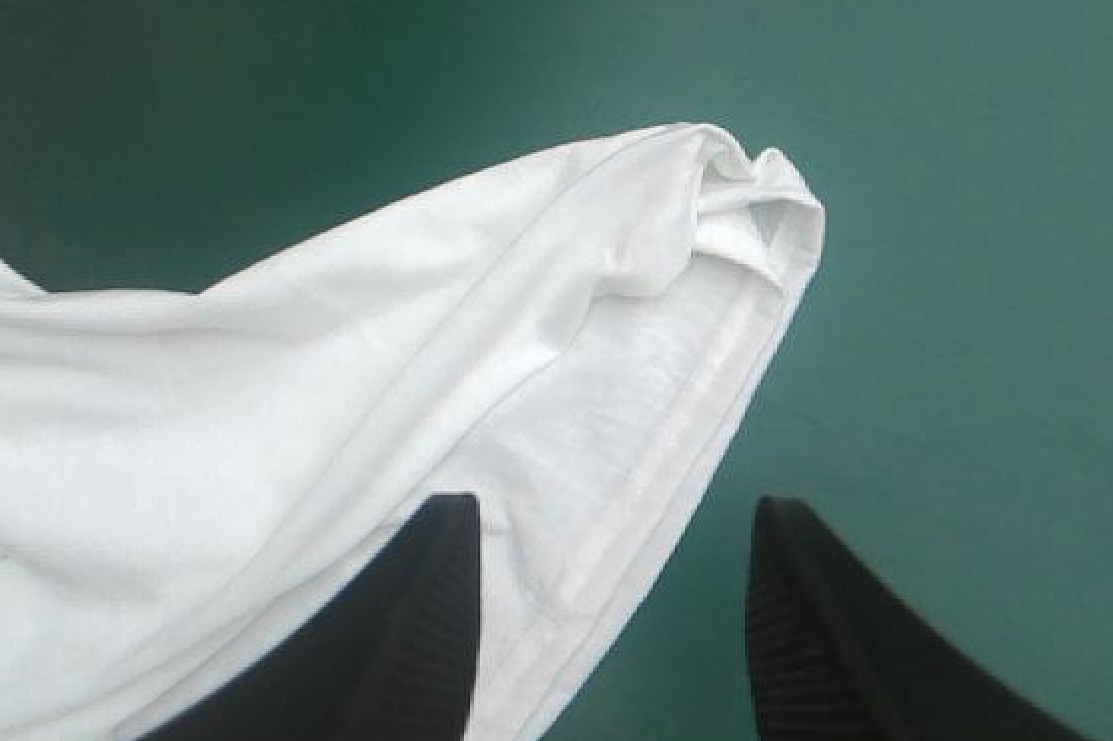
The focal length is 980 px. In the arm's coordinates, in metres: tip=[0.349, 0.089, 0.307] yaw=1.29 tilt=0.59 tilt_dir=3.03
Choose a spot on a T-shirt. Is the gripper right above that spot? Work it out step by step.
T-shirt: pixel (368, 376)
Where the gripper would land: (674, 545)
Gap right in the image ~ -0.109 m
Gap up in the image ~ 0.056 m
Image right, in the arm's axes = (cos(yaw), sin(yaw)) = (cos(1.29), sin(1.29)) = (0.277, 0.961)
Image up, in the arm's axes = (-sin(yaw), cos(yaw)) = (-0.961, 0.277)
Move = gap right * image right + gap up * image up = -0.109 * (0.277, 0.961) + 0.056 * (-0.961, 0.277) = (-0.084, -0.089) m
Goal = tip + move = (0.349, 0.089) + (-0.084, -0.089) = (0.265, 0.000) m
Distance to move = sqrt((-0.084)**2 + (-0.089)**2) = 0.122 m
Lined up (within 0.02 m)? 0.122 >= 0.02, so no
